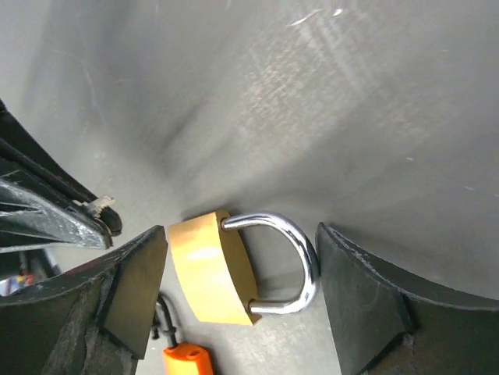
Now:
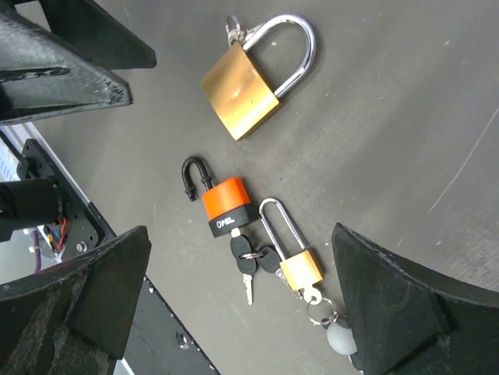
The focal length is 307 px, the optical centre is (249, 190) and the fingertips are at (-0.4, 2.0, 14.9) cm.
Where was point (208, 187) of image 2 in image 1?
[171, 344]
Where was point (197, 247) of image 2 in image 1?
out of view
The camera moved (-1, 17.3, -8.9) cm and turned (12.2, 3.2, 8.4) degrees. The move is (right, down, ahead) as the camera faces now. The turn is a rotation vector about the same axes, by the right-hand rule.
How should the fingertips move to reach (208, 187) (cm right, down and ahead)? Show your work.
In image 1: (171, 344)
Lens distortion: small
With the camera's turn undone = (171, 344) rotated by (-12.2, -3.2, -8.4) degrees = (172, 454)
Parallax in y = 454 − 187 = 267 px
Pixels from centre = 454 − 190 = 264 px
Depth = (focal length × move down − pixels from centre × move ahead) ÷ parallax = (307 × 17.3 − 264 × (-8.9)) ÷ 267 = (5311.1 − (-2349.6)) ÷ 267 = 7660.7 ÷ 267 = 28.7 cm
Right of the camera = (x − centre x) × depth ÷ focal length = (208 − 249) × 28.7 ÷ 307 = -3.8 cm
Down from the camera = (y − centre y) × depth ÷ focal length = (187 − 190) × 28.7 ÷ 307 = -0.3 cm
From the fingertips = (right, down, depth) − fingertips = (-3.8, -0.3, 28.7) − (-0.4, 2.0, 14.9) = (-3.4, -2.3, 13.8) cm
If I closed now, would that point be between the fingertips? no
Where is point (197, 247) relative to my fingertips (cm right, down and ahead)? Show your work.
In image 1: out of view, so can't triangulate
Depth ≈ 31.7 cm
Right of the camera = (x − centre x) × depth ÷ focal length = (197 − 249) × 31.7 ÷ 307 = -5.4 cm
Down from the camera = (y − centre y) × depth ÷ focal length = (247 − 190) × 31.7 ÷ 307 = 5.9 cm
From the fingertips = (right, down, depth) − fingertips = (-5.4, 5.9, 31.7) − (-0.4, 2.0, 14.9) = (-5.0, 3.9, 16.8) cm
If I closed now, would that point be between the fingertips? no
